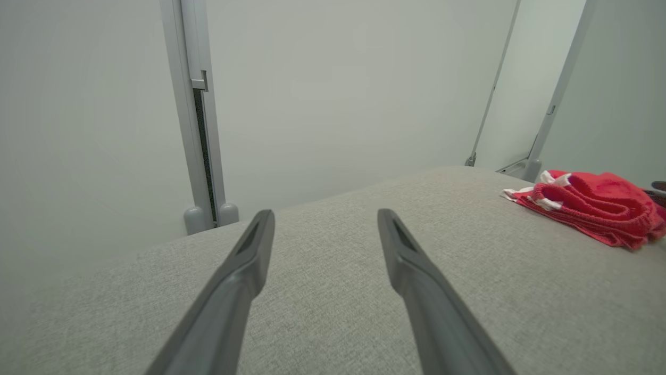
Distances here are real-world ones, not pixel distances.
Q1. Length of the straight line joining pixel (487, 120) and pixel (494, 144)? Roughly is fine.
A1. 18 cm

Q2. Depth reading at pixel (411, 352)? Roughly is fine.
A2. 15 cm

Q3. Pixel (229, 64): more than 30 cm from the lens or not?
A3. yes

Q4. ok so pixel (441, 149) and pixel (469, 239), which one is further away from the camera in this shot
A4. pixel (441, 149)

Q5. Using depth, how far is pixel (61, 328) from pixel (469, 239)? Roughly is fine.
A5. 34 cm

